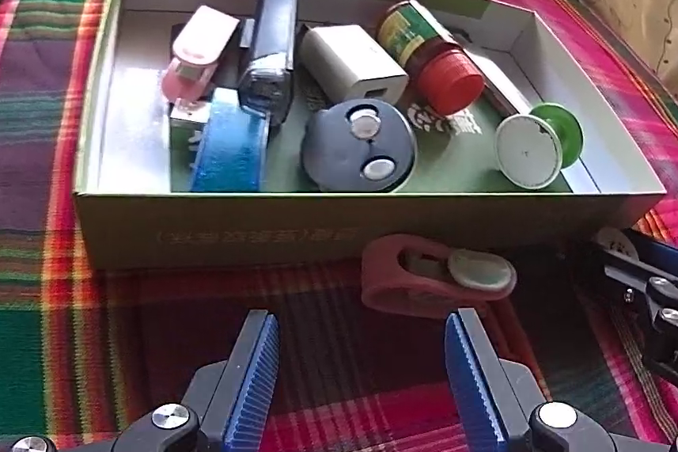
Is the width of the ridged red plastic bottle cap above 6 centimetres? Write 1 for yes and 0 for no. 0
How do the ridged red plastic bottle cap and the cardboard box at pixel (133, 224) compare, which is closer to the camera? The cardboard box is nearer.
